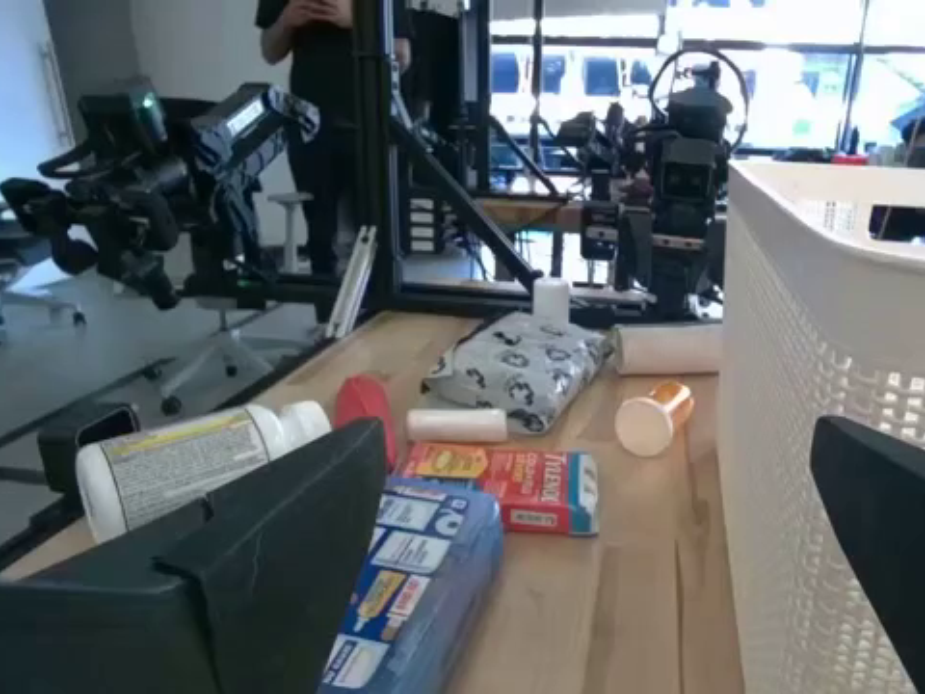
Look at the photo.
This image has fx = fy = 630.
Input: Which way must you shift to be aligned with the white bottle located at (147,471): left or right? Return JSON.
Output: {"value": "left"}
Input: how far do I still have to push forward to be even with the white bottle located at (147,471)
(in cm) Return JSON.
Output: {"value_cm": 21.8}
